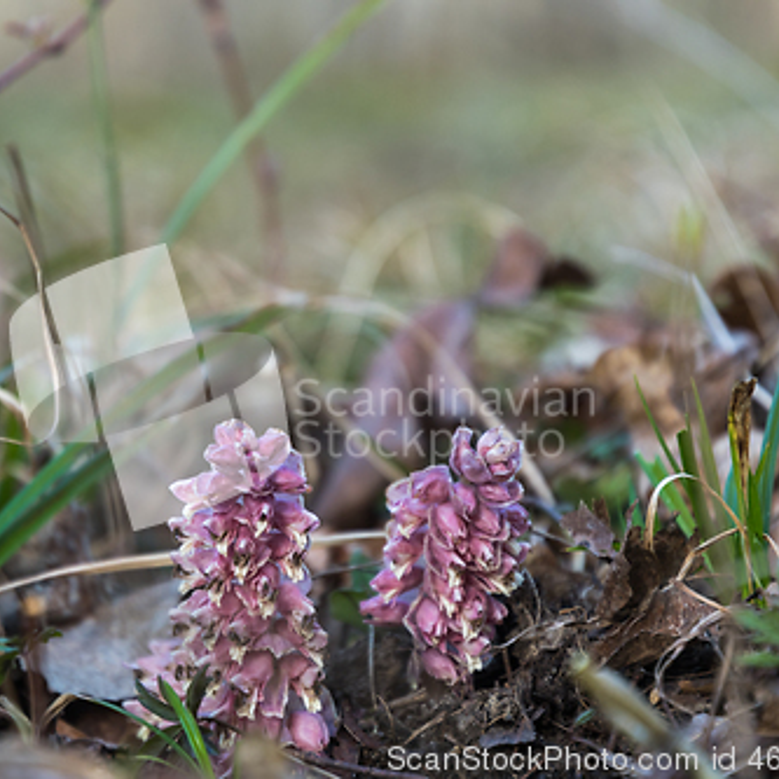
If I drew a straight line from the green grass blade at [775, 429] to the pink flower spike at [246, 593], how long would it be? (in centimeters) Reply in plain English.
About 15.6 centimetres apart.
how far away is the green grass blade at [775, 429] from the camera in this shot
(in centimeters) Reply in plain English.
Estimated at 32.2 centimetres.
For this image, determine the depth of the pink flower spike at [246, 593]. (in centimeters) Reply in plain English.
29.1 centimetres, roughly.
